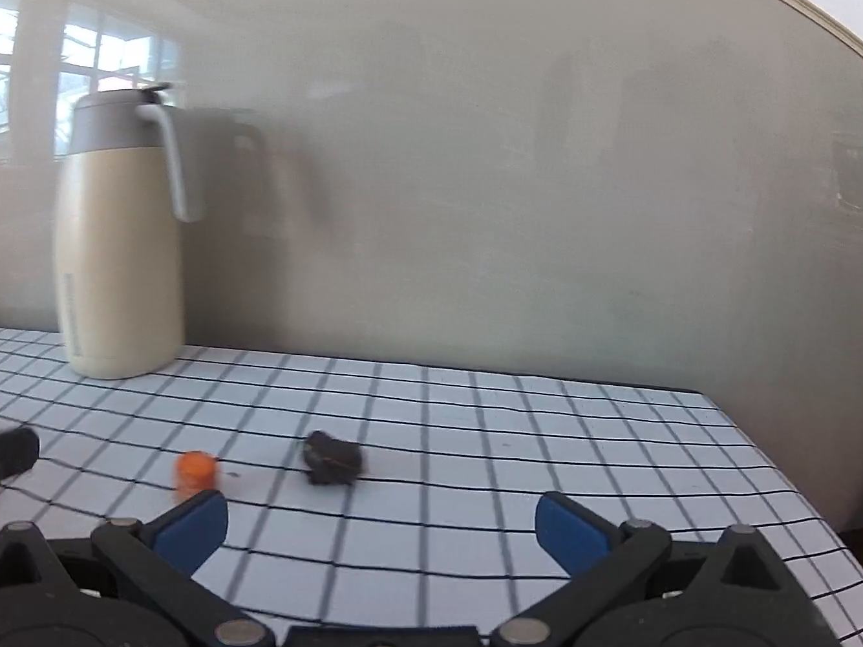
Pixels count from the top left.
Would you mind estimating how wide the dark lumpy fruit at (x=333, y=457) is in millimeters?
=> 39 mm.
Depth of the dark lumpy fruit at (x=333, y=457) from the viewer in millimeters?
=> 291 mm.
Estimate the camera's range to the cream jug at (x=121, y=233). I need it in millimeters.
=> 368 mm.
